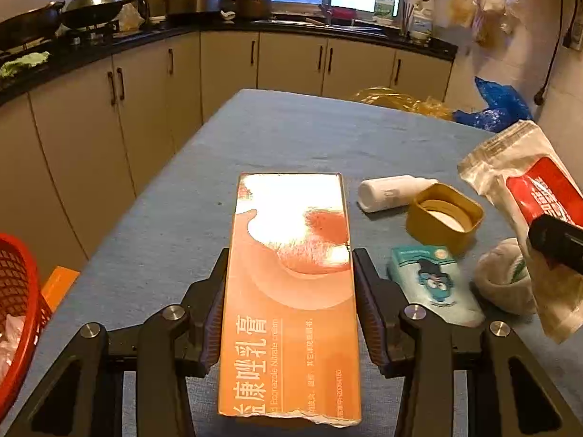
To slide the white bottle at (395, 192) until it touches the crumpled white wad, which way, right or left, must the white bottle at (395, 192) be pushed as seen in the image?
right
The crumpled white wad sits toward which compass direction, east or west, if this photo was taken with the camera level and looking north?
east
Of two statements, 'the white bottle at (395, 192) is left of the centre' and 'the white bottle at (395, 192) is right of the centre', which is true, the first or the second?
the second
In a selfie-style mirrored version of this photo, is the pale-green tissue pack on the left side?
yes
